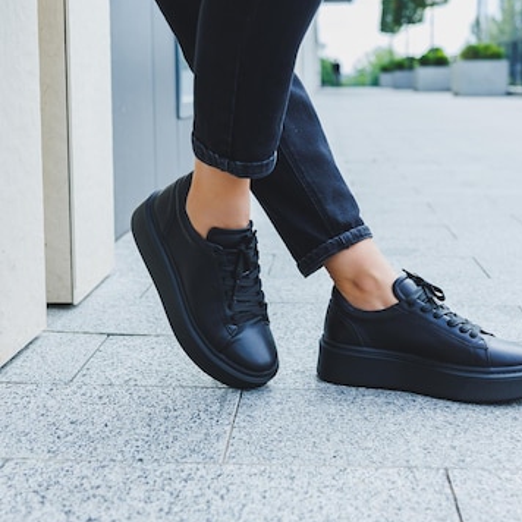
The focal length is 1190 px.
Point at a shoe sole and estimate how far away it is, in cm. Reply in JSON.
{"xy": [425, 374], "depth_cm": 156.1}
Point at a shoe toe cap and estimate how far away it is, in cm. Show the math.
Location: (254, 349)
Endpoints: (241, 327), (271, 376)
Span in the image = sqrt((271 - 241)^2 + (376 - 327)^2) = 57 px
Actual span: about 7.3 cm
Distance from the camera = focal length * actual span / span in the image = 1190 * 7.3 / 57 = 152.4 cm
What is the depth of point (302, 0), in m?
1.34
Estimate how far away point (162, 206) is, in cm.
155.8
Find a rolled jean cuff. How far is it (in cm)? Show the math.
Location: (233, 164)
Endpoints: (194, 153), (270, 172)
Span in the image = sqrt((270 - 194)^2 + (172 - 153)^2) = 78 px
Actual span: about 9.2 cm
Distance from the camera = focal length * actual span / span in the image = 1190 * 9.2 / 78 = 140.4 cm
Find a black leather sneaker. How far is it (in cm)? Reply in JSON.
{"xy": [424, 351], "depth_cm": 155.5}
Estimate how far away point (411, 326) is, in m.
1.56
